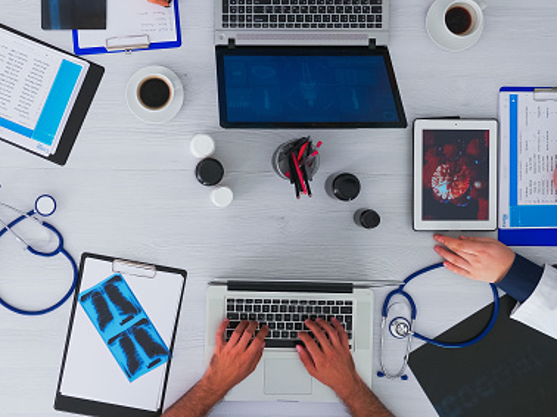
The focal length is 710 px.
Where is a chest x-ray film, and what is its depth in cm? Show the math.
Pixel: (124, 326)
Endpoints: (97, 285), (151, 370)
Span in the image = sqrt((151 - 97)^2 + (370 - 285)^2) = 101 px
Physical span ≈ 19.4 cm
Depth = focal length * physical span / span in the image = 710 * 19.4 / 101 = 136.4 cm
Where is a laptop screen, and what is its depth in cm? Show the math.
Pixel: (307, 87)
Endpoints: (218, 84), (398, 92)
Span in the image = sqrt((398 - 218)^2 + (92 - 84)^2) = 180 px
Physical span ≈ 33.2 cm
Depth = focal length * physical span / span in the image = 710 * 33.2 / 180 = 131.0 cm
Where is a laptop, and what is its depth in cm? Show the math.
Pixel: (285, 332)
Endpoints: (205, 330), (372, 335)
Span in the image = sqrt((372 - 205)^2 + (335 - 330)^2) = 167 px
Physical span ≈ 32.2 cm
Depth = focal length * physical span / span in the image = 710 * 32.2 / 167 = 136.9 cm
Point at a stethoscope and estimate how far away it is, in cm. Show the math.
Pixel: (41, 211)
Endpoints: (0, 184), (46, 313)
Span in the image = sqrt((46 - 0)^2 + (313 - 184)^2) = 137 px
Physical span ≈ 25.9 cm
Depth = focal length * physical span / span in the image = 710 * 25.9 / 137 = 134.2 cm
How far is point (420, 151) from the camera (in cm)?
135.5
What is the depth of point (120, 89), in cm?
135.8
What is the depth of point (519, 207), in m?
1.374
